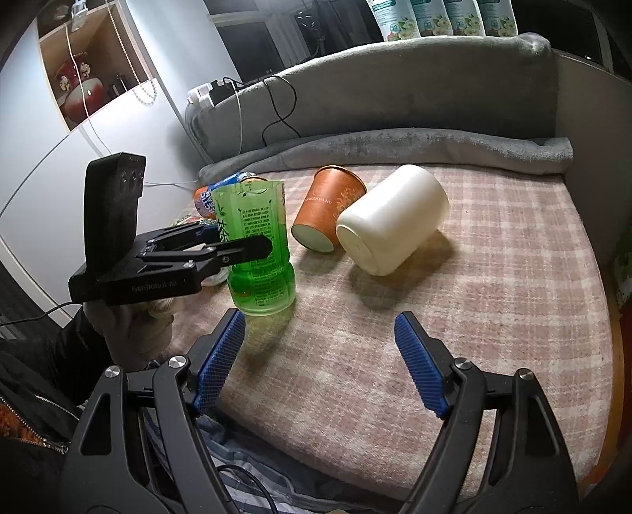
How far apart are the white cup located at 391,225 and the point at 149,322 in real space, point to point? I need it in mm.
214
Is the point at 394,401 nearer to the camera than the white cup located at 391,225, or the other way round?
point at 394,401
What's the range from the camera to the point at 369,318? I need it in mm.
200
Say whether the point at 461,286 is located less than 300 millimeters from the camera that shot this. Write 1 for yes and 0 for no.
1
